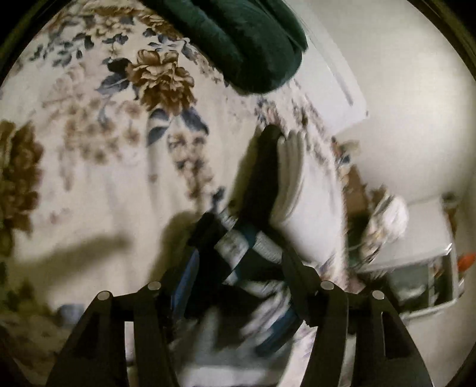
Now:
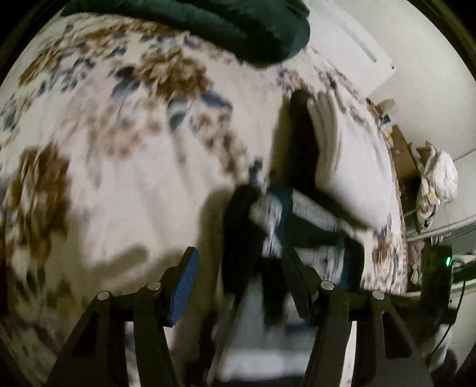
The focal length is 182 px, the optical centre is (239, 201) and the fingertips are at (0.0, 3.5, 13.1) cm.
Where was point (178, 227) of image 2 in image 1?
[141, 246]
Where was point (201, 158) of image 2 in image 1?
[171, 179]
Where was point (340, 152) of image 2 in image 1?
[300, 193]
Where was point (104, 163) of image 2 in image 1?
[78, 163]
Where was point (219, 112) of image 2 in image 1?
[196, 134]
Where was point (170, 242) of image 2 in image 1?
[131, 260]
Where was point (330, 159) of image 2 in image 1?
[289, 199]
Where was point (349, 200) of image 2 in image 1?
[298, 238]
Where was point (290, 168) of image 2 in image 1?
[249, 201]
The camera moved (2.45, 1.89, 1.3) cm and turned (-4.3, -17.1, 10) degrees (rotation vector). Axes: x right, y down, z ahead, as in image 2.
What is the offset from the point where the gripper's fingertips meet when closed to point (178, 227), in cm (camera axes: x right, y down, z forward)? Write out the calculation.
Same point in image 1: (141, 246)
Lens distortion: too large to triangulate
Estimated depth ≈ 19.4 cm
Right of the camera ≈ -6.7 cm
Down from the camera ≈ 2.9 cm
From the fingertips = (right, down, depth) − fingertips = (-6.7, 2.9, 19.4) − (0.0, 3.5, 13.1) = (-6.7, -0.6, 6.3) cm
Is that point where the fingertips would close? no
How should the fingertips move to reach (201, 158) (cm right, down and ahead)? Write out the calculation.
Same point in image 1: (171, 179)
Lens distortion: too large to triangulate
Estimated depth ≈ 23.0 cm
Right of the camera ≈ -4.9 cm
Down from the camera ≈ -5.7 cm
From the fingertips = (right, down, depth) − fingertips = (-4.9, -5.7, 23.0) − (0.0, 3.5, 13.1) = (-4.9, -9.2, 9.9) cm
Is that point where the fingertips would close? no
